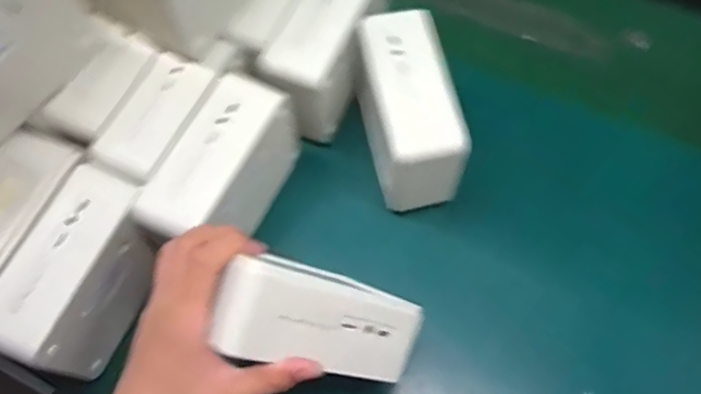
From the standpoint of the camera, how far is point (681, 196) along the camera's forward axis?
49.5cm

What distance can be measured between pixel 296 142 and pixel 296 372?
23.6 cm

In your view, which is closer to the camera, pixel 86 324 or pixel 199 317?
pixel 199 317

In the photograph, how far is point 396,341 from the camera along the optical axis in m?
0.376

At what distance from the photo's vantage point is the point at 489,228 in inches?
21.66

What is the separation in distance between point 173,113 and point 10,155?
121mm

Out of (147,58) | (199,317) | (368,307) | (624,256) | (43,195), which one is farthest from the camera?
(624,256)

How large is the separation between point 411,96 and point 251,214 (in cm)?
17.1

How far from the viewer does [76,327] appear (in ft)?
1.307

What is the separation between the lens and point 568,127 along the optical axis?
1.742ft

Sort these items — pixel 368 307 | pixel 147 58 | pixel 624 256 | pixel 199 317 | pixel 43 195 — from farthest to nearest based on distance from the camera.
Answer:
1. pixel 624 256
2. pixel 147 58
3. pixel 43 195
4. pixel 368 307
5. pixel 199 317

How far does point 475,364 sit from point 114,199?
354mm

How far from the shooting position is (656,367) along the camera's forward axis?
47.8cm

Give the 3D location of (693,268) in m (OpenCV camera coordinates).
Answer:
(0.294, 0.061, 0.483)

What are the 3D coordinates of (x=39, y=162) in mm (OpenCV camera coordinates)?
(-229, -25, 424)

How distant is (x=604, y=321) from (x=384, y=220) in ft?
0.724

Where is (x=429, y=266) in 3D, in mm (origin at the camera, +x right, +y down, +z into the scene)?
(77, 68, 557)

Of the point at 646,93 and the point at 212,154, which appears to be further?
the point at 646,93

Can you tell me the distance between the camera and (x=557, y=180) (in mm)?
537

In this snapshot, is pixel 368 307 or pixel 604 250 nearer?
pixel 368 307

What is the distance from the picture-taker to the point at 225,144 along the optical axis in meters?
0.427

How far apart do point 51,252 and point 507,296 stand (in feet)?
1.282

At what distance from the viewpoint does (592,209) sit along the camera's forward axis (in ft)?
1.733
